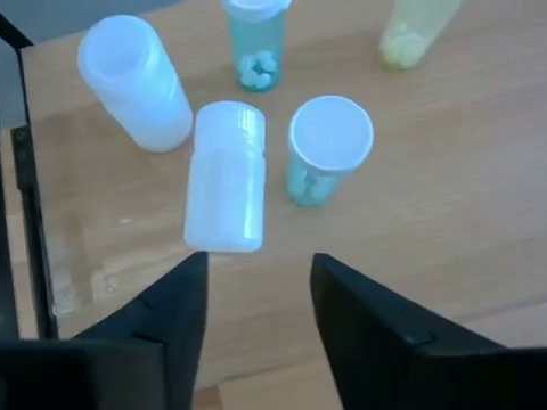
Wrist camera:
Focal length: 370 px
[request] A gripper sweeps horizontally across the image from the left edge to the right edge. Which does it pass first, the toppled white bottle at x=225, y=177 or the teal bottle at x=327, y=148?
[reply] the toppled white bottle
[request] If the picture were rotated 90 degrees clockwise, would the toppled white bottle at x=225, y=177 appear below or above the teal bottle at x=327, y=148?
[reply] above
